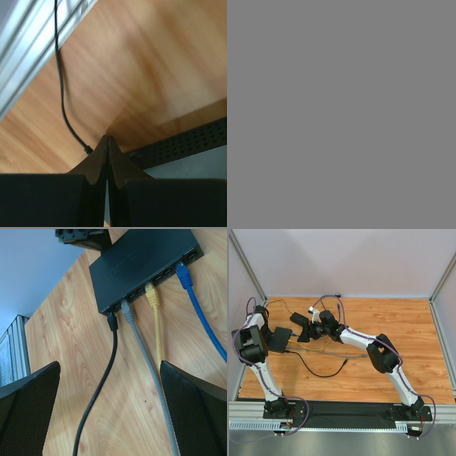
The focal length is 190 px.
(1) If I'm looking through this camera, how far away is the thin lead near column 62, row 94? Use cm.
Solution: 13.7
(2) If I'm looking through this camera, how far away is the surface at column 222, row 40? Use cm.
Solution: 10.2
(3) If I'm looking through this camera, how far away is the surface at column 67, row 105? Use cm.
Solution: 14.2
